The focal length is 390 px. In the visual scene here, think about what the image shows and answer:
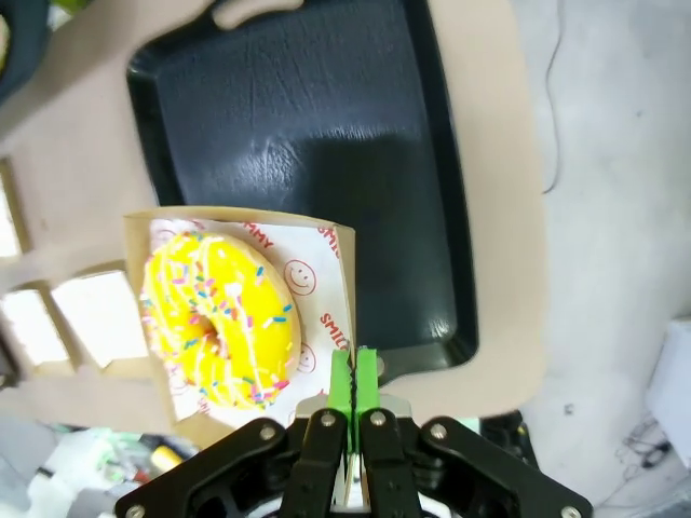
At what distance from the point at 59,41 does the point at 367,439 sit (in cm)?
52.1

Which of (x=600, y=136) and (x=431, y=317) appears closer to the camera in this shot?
(x=431, y=317)

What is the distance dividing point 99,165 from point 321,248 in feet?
1.210

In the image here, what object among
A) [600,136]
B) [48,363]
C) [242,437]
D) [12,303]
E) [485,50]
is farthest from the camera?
[600,136]

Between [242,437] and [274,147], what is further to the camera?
[274,147]

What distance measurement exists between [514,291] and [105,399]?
61.1 cm

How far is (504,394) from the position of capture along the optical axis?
43.7 centimetres

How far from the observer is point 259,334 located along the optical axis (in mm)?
154

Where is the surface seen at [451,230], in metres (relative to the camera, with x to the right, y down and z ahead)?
(0.099, -0.035, 0.359)

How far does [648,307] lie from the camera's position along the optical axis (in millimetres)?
1281

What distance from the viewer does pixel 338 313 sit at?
15.8cm

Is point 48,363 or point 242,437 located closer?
point 242,437

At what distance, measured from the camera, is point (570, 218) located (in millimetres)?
1198

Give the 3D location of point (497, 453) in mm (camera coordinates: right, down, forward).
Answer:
(38, 47, 87)

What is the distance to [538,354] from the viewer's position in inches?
16.20

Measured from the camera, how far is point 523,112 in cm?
31.7

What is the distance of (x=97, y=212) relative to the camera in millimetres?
396

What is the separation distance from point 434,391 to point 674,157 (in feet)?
4.555

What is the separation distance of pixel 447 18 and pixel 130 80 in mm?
304

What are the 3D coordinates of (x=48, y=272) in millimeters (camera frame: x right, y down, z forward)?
(-423, 7, 438)

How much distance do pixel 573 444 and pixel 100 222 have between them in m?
2.087

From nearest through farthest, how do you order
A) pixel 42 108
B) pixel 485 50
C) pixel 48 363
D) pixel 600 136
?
pixel 485 50
pixel 42 108
pixel 48 363
pixel 600 136

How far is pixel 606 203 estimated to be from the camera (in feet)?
3.802
